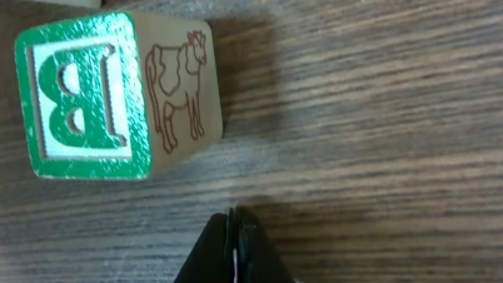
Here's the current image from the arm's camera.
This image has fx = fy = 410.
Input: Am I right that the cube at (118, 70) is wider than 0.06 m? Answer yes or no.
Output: No.
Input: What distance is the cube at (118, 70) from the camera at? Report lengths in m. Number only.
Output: 0.071
